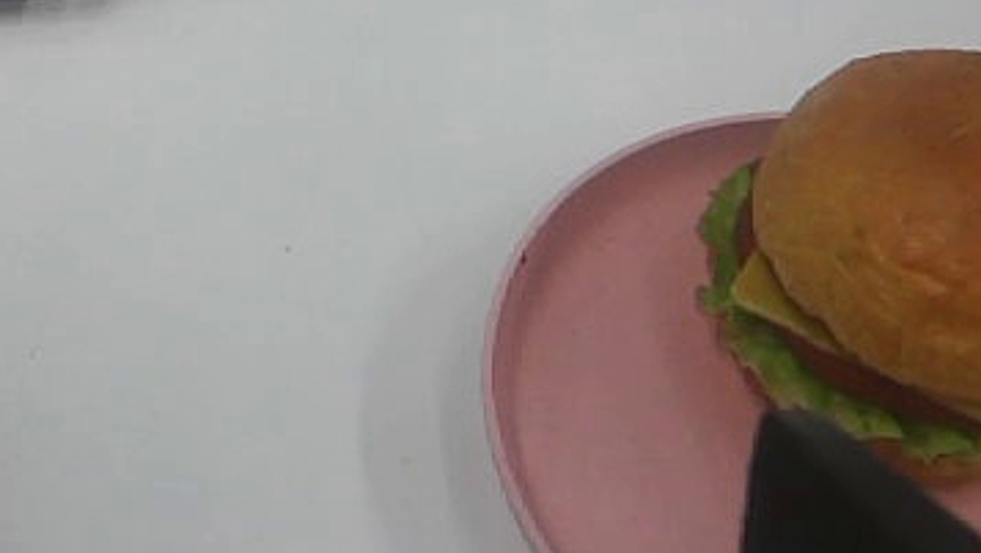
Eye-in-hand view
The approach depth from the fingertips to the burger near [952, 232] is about 202 mm.
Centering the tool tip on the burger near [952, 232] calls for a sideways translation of 145 mm to the right.
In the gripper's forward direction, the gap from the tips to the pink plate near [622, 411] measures 246 mm.
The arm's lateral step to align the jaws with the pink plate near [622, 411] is 78 mm to the right.
